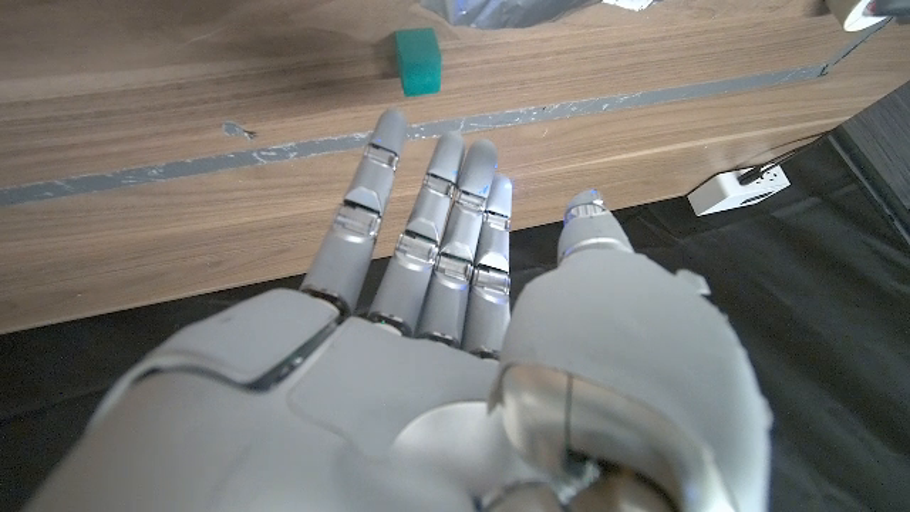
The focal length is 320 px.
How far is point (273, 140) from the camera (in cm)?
25.6
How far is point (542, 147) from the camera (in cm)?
35.7
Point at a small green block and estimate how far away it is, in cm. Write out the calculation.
Pixel: (415, 61)
Opposite edges: (399, 64), (441, 60)
Apparent size = sqrt((441 - 399)^2 + (64 - 60)^2) = 42 px
Real size ≈ 2.7 cm
Depth = focal length * real size / apparent size = 320 * 2.7 / 42 = 20.6 cm
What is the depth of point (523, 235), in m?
0.546
